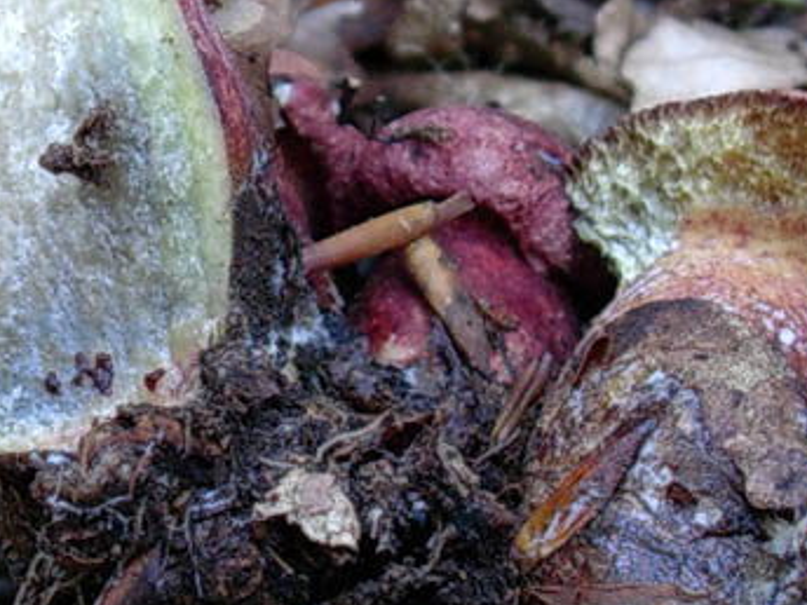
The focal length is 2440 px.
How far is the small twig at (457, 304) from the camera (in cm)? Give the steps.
Endpoints: (412, 241), (495, 372)
Physical span: about 2.6 cm
Span in pixels = sqrt((495 - 412)^2 + (372 - 241)^2) = 155 px
Depth = focal length * physical span / span in pixels = 2440 * 2.6 / 155 = 40.9 cm
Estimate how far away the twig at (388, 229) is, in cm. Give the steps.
Endpoints: (303, 265), (473, 201)
Physical span: about 3.0 cm
Span in pixels = sqrt((473 - 303)^2 + (265 - 201)^2) = 182 px
Depth = focal length * physical span / span in pixels = 2440 * 3.0 / 182 = 40.2 cm
